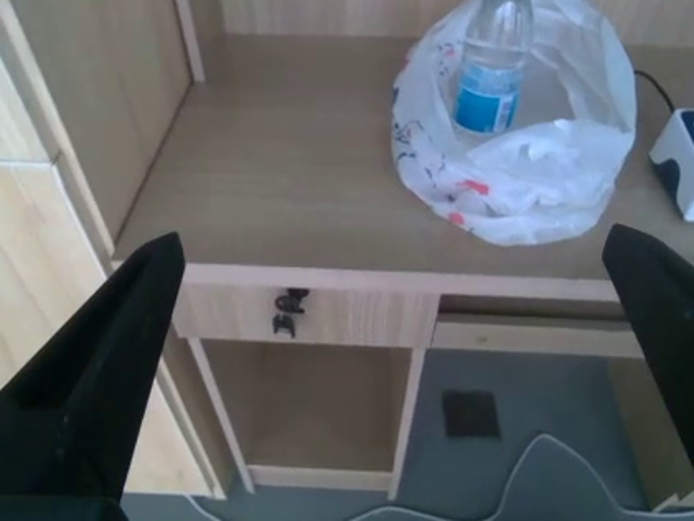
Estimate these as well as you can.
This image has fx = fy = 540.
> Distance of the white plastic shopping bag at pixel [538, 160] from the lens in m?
about 0.455 metres
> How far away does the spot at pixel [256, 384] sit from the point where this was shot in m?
about 0.944 metres
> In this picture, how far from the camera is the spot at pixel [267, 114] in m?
about 0.663 metres
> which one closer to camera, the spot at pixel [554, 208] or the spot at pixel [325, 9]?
the spot at pixel [554, 208]
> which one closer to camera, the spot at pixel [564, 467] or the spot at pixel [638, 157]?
the spot at pixel [638, 157]
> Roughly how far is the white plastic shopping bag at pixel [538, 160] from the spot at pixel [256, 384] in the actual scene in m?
about 0.653 metres
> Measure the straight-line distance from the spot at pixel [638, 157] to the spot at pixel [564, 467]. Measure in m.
about 0.690 metres
